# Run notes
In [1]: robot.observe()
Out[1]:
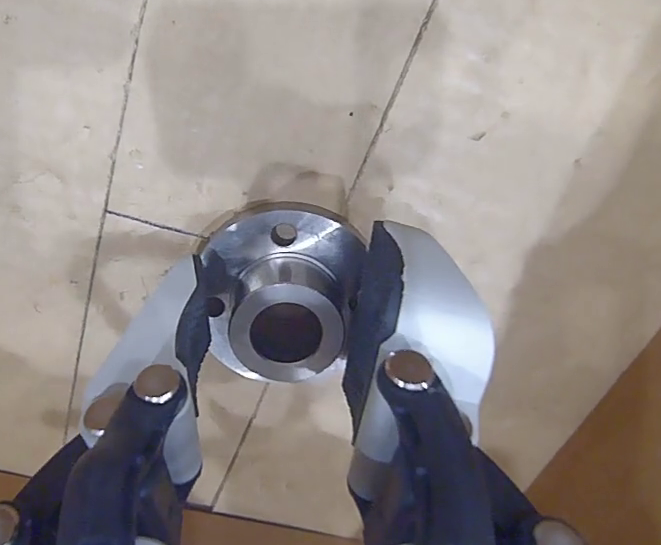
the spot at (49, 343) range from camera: 13.5 centimetres
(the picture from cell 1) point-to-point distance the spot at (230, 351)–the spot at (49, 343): 5.6 centimetres
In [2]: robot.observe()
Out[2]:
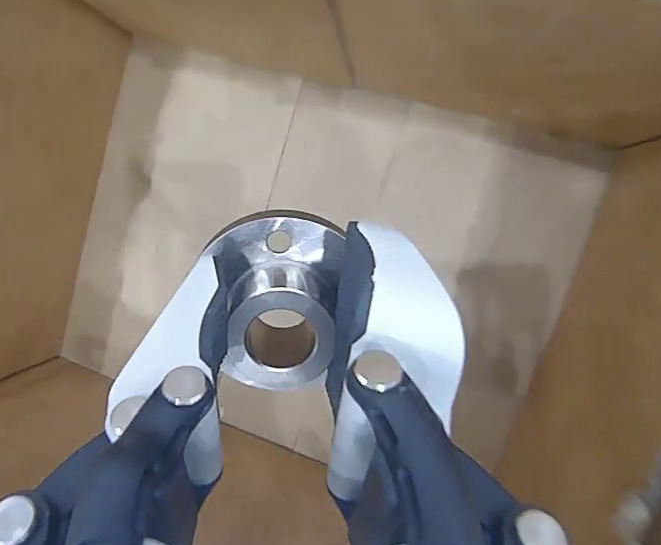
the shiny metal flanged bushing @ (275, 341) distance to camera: 12.9 centimetres
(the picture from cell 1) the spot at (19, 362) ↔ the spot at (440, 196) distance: 13.2 centimetres
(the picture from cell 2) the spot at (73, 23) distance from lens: 23.3 centimetres
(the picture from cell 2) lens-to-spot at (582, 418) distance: 20.5 centimetres
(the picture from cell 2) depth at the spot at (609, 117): 20.1 centimetres
